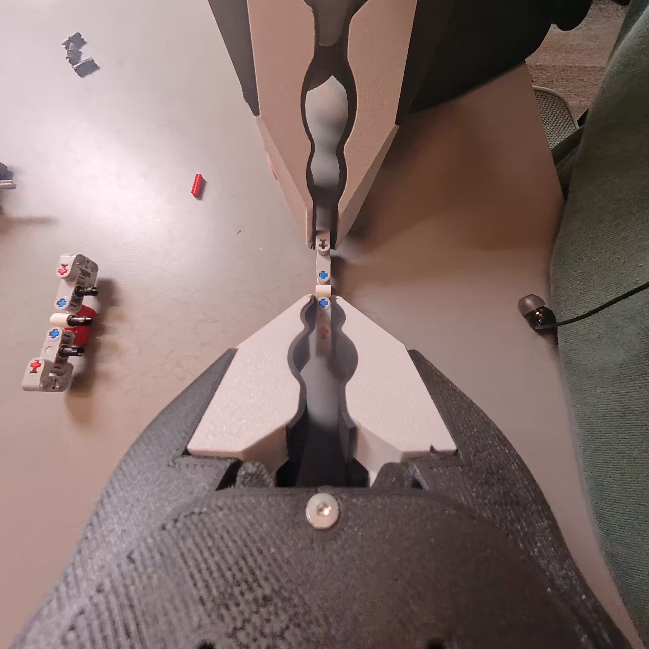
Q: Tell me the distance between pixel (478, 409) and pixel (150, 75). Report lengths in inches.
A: 12
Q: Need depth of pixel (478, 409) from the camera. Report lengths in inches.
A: 3
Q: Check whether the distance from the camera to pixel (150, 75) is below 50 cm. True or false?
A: true
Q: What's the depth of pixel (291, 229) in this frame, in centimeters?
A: 17
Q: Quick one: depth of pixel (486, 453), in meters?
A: 0.06
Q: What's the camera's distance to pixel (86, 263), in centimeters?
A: 15
